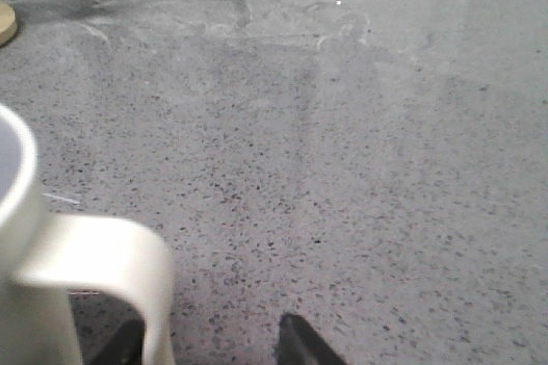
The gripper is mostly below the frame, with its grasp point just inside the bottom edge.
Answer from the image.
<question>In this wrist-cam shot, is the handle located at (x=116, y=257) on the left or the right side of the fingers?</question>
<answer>left</answer>
